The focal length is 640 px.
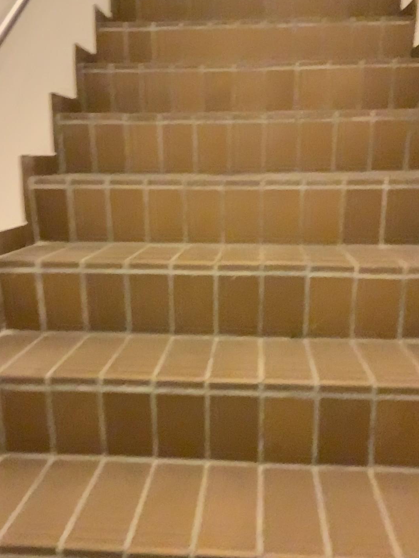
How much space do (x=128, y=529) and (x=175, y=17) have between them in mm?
2102

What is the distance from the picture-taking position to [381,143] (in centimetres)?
194

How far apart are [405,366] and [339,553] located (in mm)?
425

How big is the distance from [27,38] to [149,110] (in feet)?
1.75

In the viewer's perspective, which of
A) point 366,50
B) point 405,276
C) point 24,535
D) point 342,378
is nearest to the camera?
point 24,535

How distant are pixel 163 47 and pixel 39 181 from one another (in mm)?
925

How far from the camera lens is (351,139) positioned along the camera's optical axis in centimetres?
194

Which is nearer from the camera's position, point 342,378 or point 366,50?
point 342,378

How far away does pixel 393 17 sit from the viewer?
7.95 ft

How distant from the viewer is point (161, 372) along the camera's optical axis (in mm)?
1289

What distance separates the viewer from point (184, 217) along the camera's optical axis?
177 cm

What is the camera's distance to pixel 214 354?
1381mm

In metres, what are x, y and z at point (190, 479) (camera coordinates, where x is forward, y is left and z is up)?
(1.21, 0.04, -0.38)

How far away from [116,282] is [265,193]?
0.49m

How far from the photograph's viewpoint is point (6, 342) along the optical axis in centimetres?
146

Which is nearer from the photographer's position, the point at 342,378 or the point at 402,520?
the point at 402,520

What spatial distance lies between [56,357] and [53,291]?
229 mm

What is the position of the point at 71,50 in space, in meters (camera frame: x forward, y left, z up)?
(2.10, 0.45, 0.75)

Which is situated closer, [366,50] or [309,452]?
[309,452]

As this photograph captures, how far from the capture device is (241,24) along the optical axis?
8.23 ft

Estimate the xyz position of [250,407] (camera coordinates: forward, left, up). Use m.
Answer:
(1.27, -0.08, -0.26)

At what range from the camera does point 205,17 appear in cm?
256

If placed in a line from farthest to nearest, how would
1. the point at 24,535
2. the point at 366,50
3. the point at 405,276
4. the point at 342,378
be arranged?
1. the point at 366,50
2. the point at 405,276
3. the point at 342,378
4. the point at 24,535
